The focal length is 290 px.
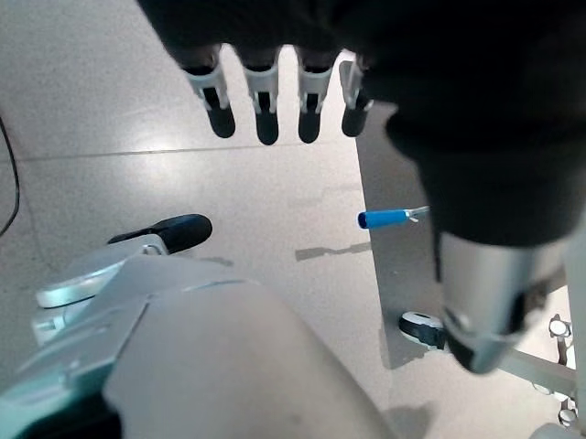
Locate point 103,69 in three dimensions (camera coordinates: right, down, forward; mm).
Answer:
(-376, -322, 552)

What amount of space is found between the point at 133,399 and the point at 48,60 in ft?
2.303

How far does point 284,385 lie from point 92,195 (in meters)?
0.613

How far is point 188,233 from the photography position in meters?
0.587

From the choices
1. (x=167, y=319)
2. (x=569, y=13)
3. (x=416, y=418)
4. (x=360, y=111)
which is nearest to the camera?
(x=569, y=13)

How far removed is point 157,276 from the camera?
0.573 ft

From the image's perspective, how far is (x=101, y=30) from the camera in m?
0.548

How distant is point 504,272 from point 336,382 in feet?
0.235

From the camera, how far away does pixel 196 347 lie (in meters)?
0.097

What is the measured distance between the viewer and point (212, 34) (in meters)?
0.119

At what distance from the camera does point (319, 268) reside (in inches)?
29.81

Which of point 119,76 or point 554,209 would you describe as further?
point 119,76

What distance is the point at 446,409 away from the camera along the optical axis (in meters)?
1.028

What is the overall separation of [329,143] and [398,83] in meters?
0.721

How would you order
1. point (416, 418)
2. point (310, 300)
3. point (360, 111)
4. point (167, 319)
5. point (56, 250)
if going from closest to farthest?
point (167, 319) → point (360, 111) → point (56, 250) → point (310, 300) → point (416, 418)

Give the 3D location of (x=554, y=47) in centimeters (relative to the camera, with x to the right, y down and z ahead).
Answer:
(6.5, -4.8, 7.2)

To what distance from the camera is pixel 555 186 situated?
0.302ft

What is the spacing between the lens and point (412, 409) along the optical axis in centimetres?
94.9

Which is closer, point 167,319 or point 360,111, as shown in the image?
point 167,319

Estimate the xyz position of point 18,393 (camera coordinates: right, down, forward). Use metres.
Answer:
(-0.090, 0.051, 0.090)

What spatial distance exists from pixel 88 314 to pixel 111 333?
0.052m

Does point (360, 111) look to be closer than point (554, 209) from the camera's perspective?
No
